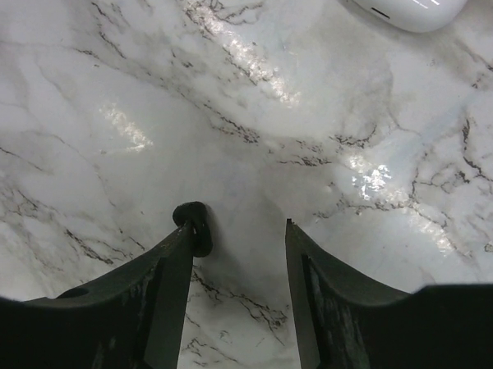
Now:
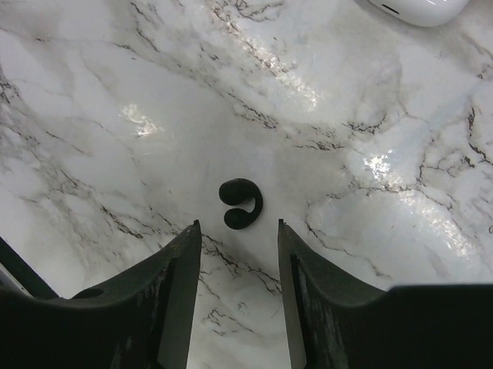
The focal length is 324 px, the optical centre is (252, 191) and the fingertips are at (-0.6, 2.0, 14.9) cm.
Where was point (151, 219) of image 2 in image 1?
[122, 243]
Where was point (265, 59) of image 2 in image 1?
[244, 66]
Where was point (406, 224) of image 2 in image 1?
[398, 244]
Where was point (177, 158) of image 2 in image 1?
[149, 176]
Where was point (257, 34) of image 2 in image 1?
[235, 38]
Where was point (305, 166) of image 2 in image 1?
[289, 183]
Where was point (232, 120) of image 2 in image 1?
[208, 133]
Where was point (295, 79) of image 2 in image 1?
[277, 89]
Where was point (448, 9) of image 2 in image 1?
[442, 13]
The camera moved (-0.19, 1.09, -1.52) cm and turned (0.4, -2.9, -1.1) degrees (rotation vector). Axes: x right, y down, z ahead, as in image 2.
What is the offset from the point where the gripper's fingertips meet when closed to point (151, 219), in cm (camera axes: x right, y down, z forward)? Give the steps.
Same point in image 1: (122, 243)
Lens distortion: small
Without the rotation = (122, 243) rotated by (-0.4, 2.9, 1.1) degrees = (140, 242)
Disparity in y = 242 - 219 = 23 px
Pixels from centre = 242 - 191 = 51 px
Depth = (focal length · move down - pixels from centre · move ahead) / disparity = (324 · 1.09 - 51 · (-1.52)) / 23 = (353.16 - (-77.52)) / 23 = 430.68 / 23 = 18.7 cm
Right of the camera = (x - centre x) · depth / focal length = (151 - 252) · 18.7 / 324 = -5.8 cm
Down from the camera = (y - centre y) · depth / focal length = (219 - 191) · 18.7 / 324 = 1.6 cm
Offset = (right, down, depth) - fingertips = (-5.8, 1.6, 18.7) - (-0.6, 2.0, 14.9) = (-5.2, -0.4, 3.8) cm
Would the fingertips close on that exact spot? no
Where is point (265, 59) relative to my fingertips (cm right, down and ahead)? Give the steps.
Same point in image 1: (244, 66)
Lens distortion: small
Without the rotation = (244, 66) rotated by (-0.4, 2.9, 1.1) degrees = (263, 69)
Disparity in y = 69 - 59 = 10 px
Pixels from centre = 69 - 191 = -122 px
Depth = (focal length · move down - pixels from centre · move ahead) / disparity = (324 · 1.09 - (-122) · (-1.52)) / 10 = (353.16 - 185.44) / 10 = 167.72 / 10 = 16.8 cm
Right of the camera = (x - centre x) · depth / focal length = (265 - 252) · 16.8 / 324 = 0.7 cm
Down from the camera = (y - centre y) · depth / focal length = (59 - 191) · 16.8 / 324 = -6.8 cm
Offset = (right, down, depth) - fingertips = (0.7, -6.8, 16.8) - (-0.6, 2.0, 14.9) = (1.3, -8.8, 1.9) cm
Would the fingertips close on that exact spot? no
